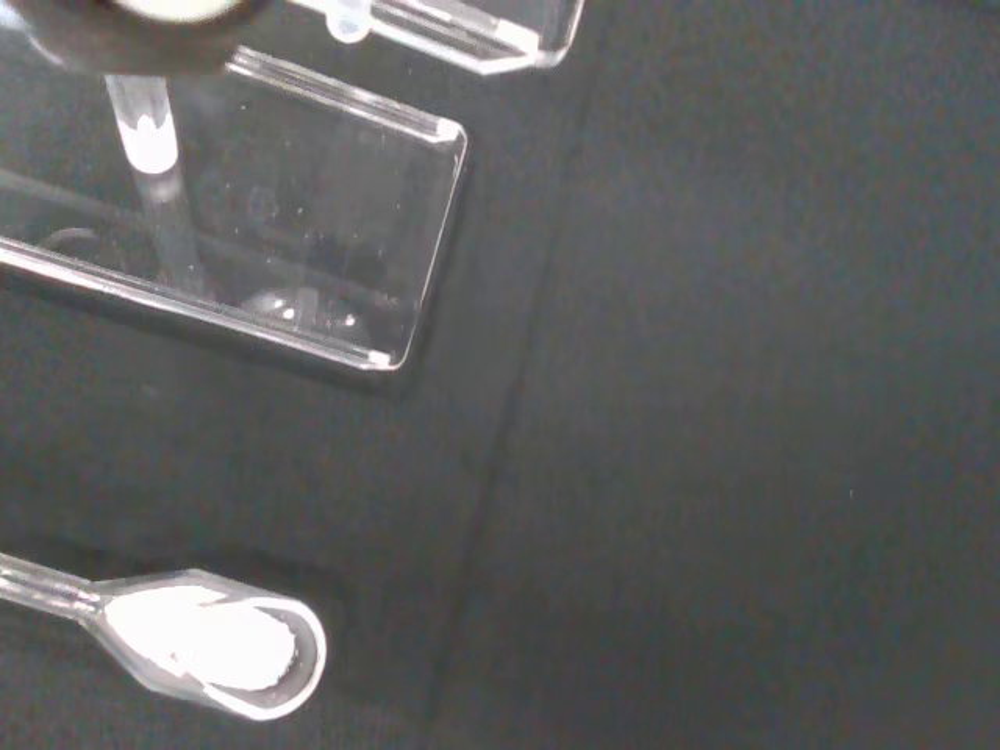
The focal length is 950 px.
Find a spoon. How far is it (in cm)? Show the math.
Location: (205, 646)
Edges: (141, 685), (173, 573)
Apparent size = sqrt((173 - 141)**2 + (685 - 573)**2) = 116 px
True size ~ 3.3 cm
Depth = focal length * true size / apparent size = 950 * 3.3 / 116 = 27.0 cm
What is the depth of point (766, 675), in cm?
33.8
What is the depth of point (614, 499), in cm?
33.9
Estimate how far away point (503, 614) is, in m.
0.320
